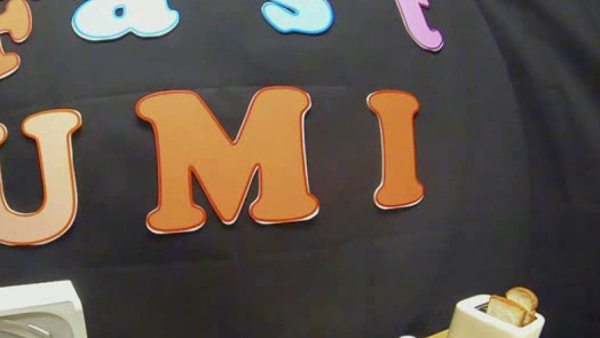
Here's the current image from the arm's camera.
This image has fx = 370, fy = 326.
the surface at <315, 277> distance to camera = 74.8 cm
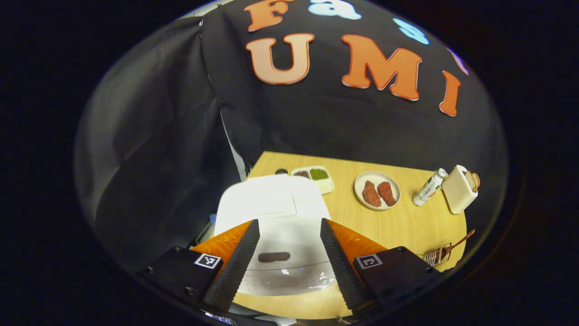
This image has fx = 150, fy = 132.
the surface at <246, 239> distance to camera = 10.8 cm
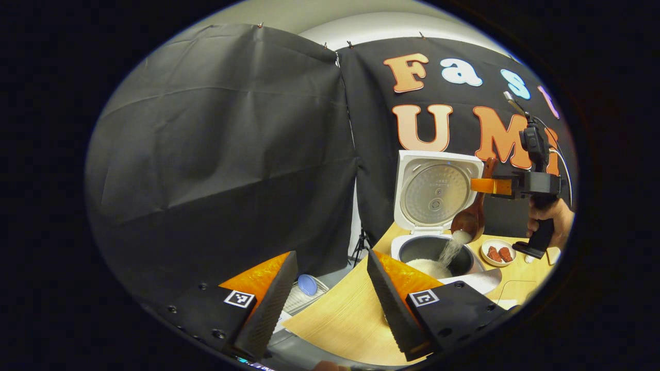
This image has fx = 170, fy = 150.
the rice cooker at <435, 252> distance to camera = 40.0 cm
